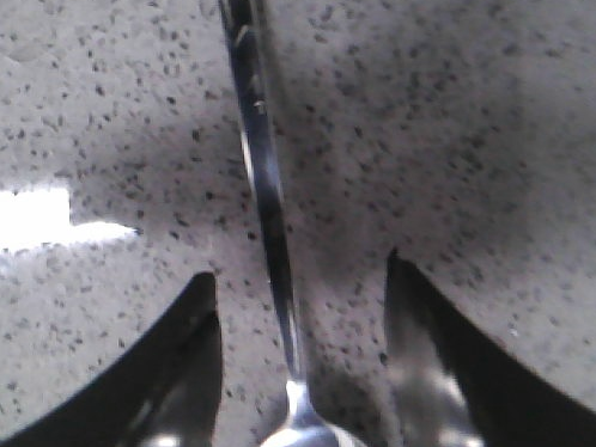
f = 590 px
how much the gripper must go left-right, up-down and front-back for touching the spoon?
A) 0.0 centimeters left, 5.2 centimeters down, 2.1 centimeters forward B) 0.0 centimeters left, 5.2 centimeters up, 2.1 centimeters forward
A)

